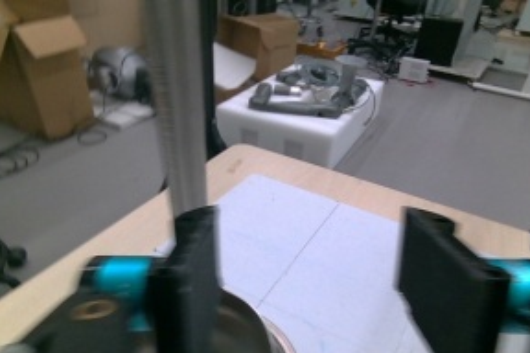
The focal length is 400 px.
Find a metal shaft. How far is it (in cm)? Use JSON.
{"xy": [173, 19], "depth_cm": 14.9}
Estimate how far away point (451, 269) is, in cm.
7.8
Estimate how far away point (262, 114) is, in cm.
185.9
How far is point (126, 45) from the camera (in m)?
2.779
